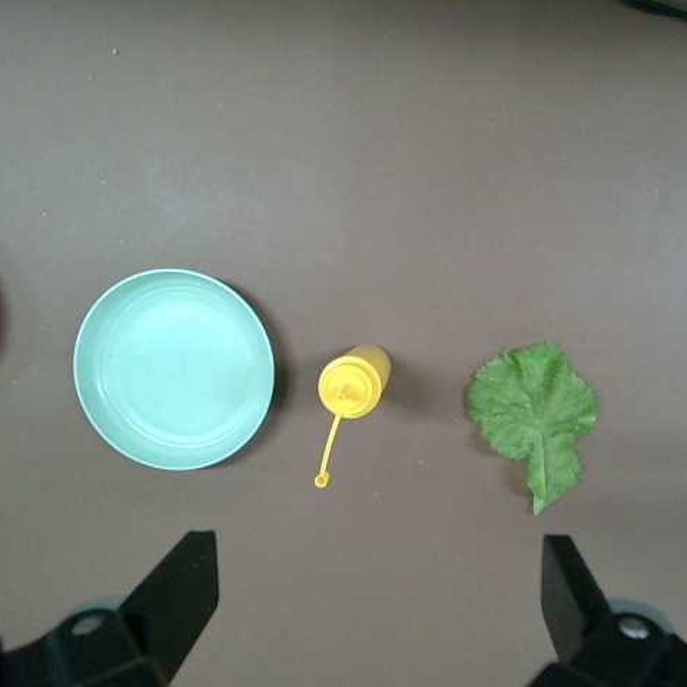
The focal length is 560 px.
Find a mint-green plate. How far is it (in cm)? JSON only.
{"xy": [175, 361], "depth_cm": 55.7}
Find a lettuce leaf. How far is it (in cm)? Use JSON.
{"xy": [530, 404], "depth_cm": 55.1}
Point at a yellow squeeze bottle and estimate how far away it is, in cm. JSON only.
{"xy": [352, 379], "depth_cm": 40.7}
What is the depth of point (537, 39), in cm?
52.4
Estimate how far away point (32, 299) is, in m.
0.561
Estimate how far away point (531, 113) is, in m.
0.530
